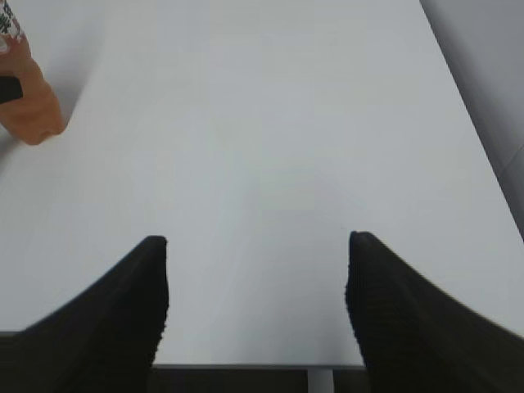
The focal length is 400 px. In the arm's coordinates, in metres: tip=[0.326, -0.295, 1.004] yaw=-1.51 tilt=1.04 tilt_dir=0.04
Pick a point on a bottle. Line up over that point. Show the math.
Bottle: at (29, 98)
Spot straight below the gripper: (244, 387)
Offset right in the image ≈ -0.222 m
Offset up in the image ≈ 0.259 m
Image right, in the arm's axes = (cos(yaw), sin(yaw)) = (cos(-1.51), sin(-1.51)) = (0.061, -0.998)
Image up, in the arm's axes = (-sin(yaw), cos(yaw)) = (0.998, 0.061)
Move = offset right × image right + offset up × image up = -0.222 × (0.061, -0.998) + 0.259 × (0.998, 0.061) = (0.245, 0.237) m
Goal = tip + move = (0.326, -0.295) + (0.245, 0.237) = (0.571, -0.058) m
Distance to move = √(0.245² + 0.237²) = 0.341 m
Lined up already (within 0.02 m)? 0.341 ≥ 0.02, so no
